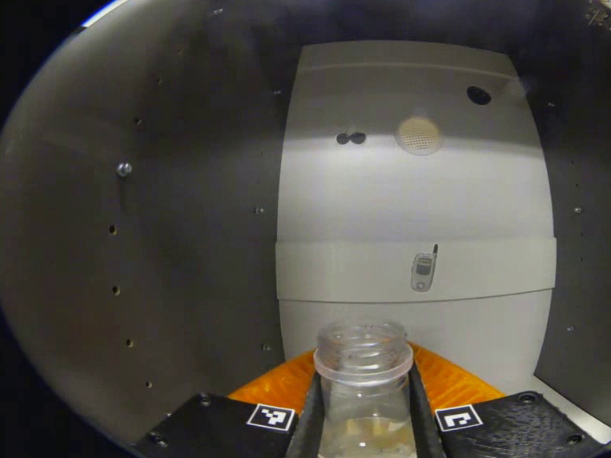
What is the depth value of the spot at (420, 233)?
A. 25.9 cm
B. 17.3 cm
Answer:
A
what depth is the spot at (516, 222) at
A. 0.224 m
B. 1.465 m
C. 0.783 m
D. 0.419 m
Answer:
A
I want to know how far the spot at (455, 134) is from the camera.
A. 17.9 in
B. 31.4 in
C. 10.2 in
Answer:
C
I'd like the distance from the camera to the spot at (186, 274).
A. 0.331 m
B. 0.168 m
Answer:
B
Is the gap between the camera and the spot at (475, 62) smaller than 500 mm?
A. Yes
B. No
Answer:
A
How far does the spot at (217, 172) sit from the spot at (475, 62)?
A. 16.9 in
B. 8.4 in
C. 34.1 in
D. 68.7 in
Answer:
A
